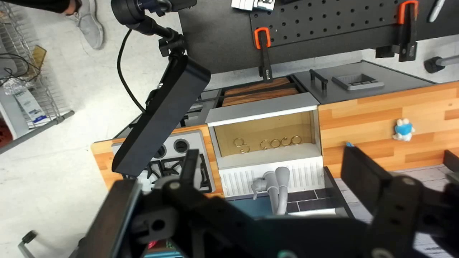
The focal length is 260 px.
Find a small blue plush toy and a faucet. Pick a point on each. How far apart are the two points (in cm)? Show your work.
Small blue plush toy: pixel (403, 127), depth ≈ 70.2 cm
Faucet: pixel (273, 184), depth ≈ 81.2 cm
Difference in the image plane ≈ 37.2 cm
Depth difference = 81.2 - 70.2 = 11.0 cm
Straight-line distance = sqrt(difference in the image plane^2 + depth difference^2) = sqrt(37.2^2 + 11.0^2) = 38.8 cm
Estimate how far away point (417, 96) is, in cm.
69.9
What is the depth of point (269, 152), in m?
0.913
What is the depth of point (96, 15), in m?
1.302
